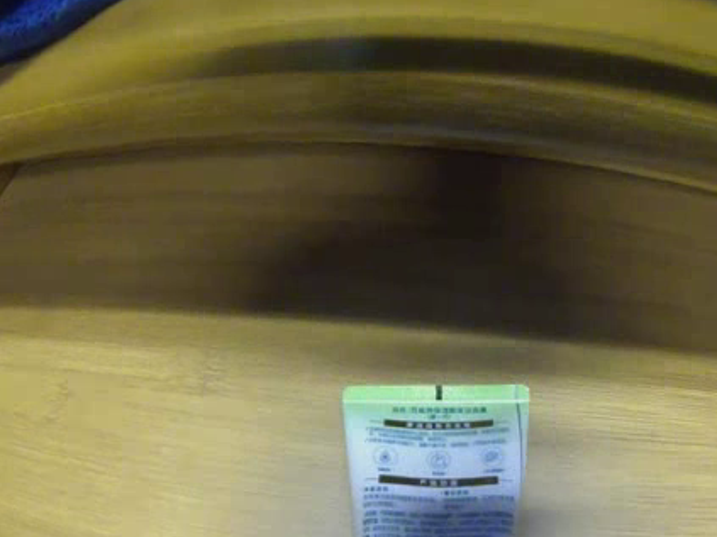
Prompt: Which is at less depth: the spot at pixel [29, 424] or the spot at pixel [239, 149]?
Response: the spot at pixel [29, 424]

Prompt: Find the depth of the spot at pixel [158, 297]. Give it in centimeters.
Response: 22.8 centimetres

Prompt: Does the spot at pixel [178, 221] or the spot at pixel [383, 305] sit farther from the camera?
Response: the spot at pixel [178, 221]

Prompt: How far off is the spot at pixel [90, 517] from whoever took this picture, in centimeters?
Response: 17.2 centimetres

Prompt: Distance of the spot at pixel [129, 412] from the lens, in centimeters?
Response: 19.8 centimetres

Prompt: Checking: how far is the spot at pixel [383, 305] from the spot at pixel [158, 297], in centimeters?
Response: 9.7 centimetres

